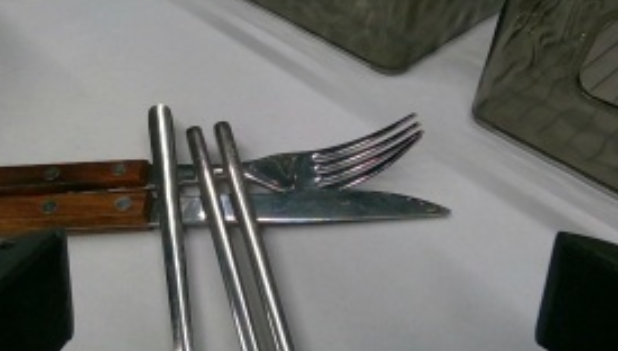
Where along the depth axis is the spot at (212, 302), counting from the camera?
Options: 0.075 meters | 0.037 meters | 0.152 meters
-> 0.152 meters
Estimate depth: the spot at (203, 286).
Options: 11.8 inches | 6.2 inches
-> 6.2 inches
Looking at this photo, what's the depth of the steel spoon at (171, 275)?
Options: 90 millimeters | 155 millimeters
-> 155 millimeters
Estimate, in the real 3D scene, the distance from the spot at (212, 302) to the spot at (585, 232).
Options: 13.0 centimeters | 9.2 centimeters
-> 13.0 centimeters
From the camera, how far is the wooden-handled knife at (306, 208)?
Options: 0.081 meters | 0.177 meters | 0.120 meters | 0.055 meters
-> 0.177 meters
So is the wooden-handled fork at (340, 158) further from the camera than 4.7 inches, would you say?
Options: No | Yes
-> Yes
